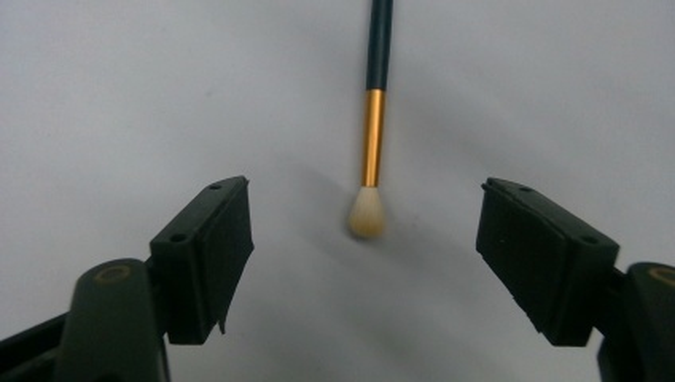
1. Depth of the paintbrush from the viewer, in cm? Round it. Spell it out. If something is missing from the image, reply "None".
Thirteen centimetres.
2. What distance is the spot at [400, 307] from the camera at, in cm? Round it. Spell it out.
Fourteen centimetres.
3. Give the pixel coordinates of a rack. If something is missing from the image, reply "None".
None
